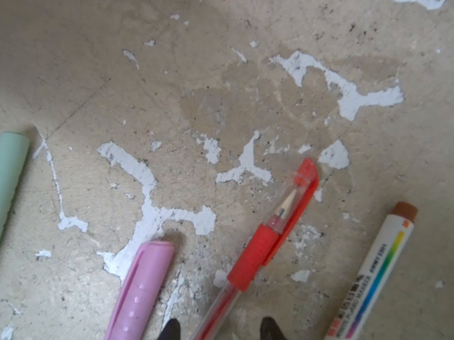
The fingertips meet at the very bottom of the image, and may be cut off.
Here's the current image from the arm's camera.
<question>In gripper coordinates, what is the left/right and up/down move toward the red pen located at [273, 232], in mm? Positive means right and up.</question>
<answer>(25, 24)</answer>
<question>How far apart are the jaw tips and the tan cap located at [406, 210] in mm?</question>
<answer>98</answer>
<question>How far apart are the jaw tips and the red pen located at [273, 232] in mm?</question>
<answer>46</answer>
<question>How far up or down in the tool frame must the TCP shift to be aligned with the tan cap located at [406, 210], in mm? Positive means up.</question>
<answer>34</answer>
